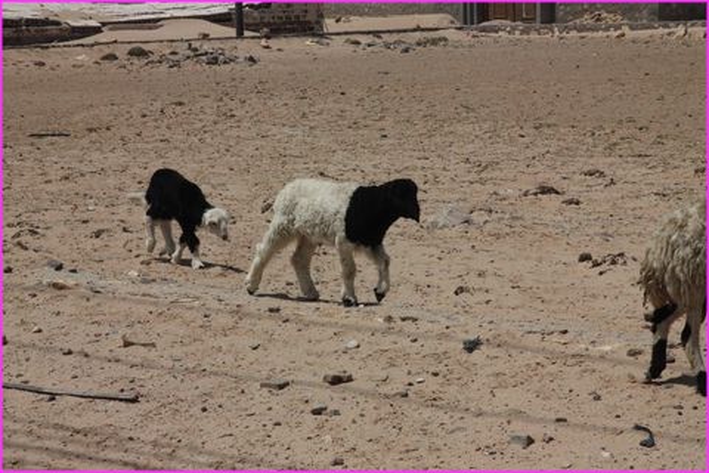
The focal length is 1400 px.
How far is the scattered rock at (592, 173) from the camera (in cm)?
1545.3
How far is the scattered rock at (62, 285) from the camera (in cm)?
1016.4
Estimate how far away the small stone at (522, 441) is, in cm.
698.8
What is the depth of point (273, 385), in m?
7.879
